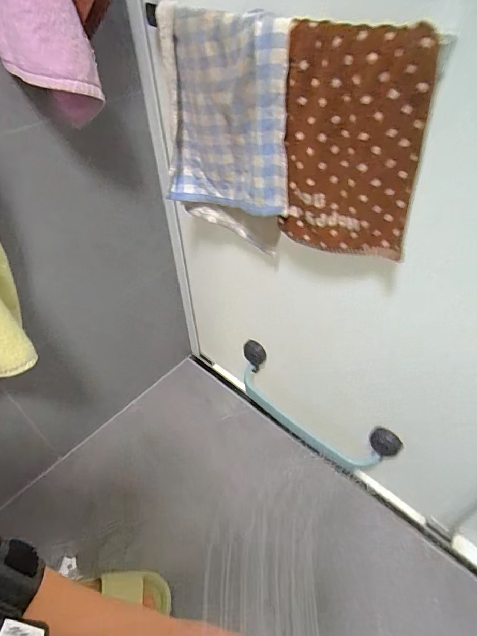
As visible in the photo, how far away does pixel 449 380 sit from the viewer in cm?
78.5

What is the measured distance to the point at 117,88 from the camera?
2.346ft

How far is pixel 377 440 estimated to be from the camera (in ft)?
2.564

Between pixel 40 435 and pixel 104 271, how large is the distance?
0.411 m

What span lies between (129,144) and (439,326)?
724 mm

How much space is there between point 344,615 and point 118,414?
2.375 ft

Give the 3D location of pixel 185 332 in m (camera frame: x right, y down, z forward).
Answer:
(-0.162, 0.044, 1.200)

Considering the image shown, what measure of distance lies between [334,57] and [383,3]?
14.60 inches

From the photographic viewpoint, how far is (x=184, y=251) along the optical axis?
0.996 meters

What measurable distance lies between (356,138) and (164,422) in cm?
90.5

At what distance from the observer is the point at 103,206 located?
2.727ft

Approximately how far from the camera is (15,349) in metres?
0.629

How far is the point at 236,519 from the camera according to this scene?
914 mm

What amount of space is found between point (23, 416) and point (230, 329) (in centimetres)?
54.8

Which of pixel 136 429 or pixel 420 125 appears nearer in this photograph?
pixel 420 125

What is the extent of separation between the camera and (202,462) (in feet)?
3.373

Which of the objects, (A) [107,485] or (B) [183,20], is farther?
(A) [107,485]

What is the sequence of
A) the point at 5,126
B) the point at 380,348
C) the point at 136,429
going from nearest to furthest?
1. the point at 5,126
2. the point at 380,348
3. the point at 136,429

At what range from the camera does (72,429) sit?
1.004 m

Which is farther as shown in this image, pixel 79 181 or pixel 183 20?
pixel 79 181

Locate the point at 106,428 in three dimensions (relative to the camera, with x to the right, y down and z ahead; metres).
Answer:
(-0.370, 0.309, 1.090)

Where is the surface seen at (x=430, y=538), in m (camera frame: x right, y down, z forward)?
(0.424, 0.487, 0.860)

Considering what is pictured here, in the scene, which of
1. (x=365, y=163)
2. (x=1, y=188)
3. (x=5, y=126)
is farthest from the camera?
(x=1, y=188)
